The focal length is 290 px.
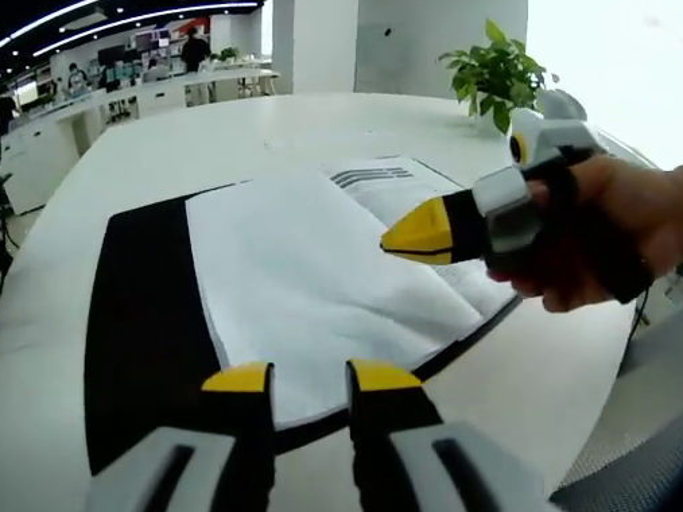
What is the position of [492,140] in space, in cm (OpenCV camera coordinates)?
(44.9, -31.9, 69.2)

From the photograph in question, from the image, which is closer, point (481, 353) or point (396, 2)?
point (481, 353)

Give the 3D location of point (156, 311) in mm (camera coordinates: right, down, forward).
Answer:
(-146, 48, 190)

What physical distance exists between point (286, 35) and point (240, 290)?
115.81 inches

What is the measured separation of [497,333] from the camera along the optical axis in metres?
0.206

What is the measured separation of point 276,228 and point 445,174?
307 millimetres

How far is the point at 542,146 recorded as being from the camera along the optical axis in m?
0.146

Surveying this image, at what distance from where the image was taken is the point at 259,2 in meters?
4.363

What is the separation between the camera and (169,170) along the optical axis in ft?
1.268

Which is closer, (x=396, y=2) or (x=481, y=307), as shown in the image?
(x=481, y=307)

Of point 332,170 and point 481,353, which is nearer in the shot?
point 481,353

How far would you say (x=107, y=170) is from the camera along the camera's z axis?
1.273ft

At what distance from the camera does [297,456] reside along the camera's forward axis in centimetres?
13.0

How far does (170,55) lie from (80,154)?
2.621 metres

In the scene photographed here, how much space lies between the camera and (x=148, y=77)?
2.493 m

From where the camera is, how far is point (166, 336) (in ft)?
0.576

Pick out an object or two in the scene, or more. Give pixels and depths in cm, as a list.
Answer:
- folder (138, 314): 18.4 cm
- blank page (294, 260): 24.7 cm
- potted plant (496, 76): 62.8 cm

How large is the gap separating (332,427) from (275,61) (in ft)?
10.738
